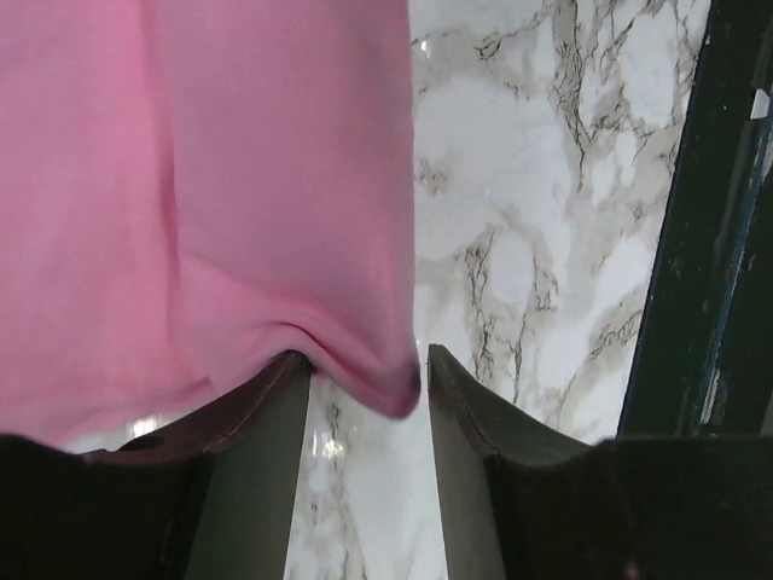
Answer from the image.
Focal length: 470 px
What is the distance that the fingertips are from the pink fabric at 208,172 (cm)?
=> approx. 7.6 centimetres
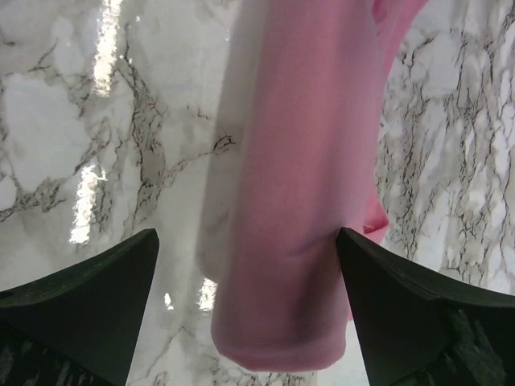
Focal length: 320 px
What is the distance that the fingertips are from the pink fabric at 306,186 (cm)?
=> approx. 3.7 centimetres
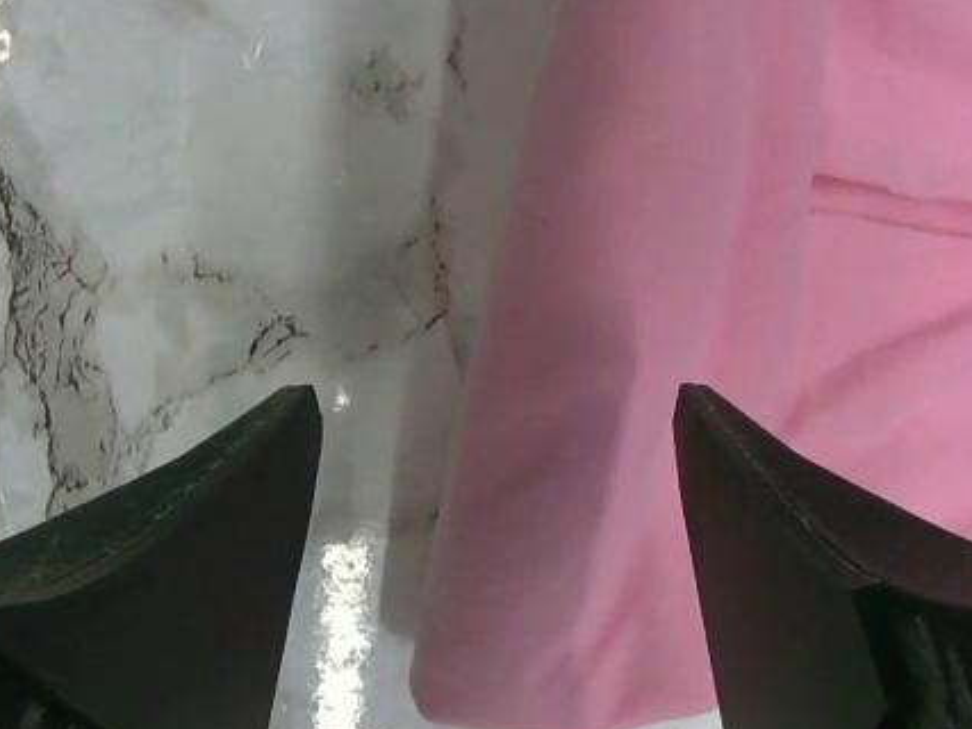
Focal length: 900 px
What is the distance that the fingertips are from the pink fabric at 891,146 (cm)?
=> approx. 15.3 centimetres
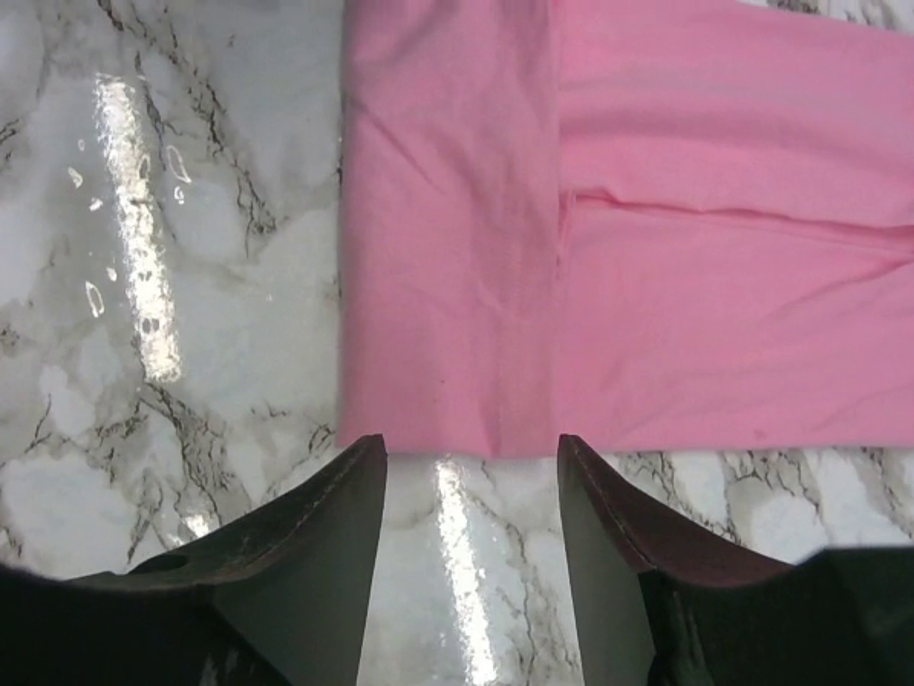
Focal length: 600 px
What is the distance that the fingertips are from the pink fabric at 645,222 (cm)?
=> approx. 17.2 centimetres
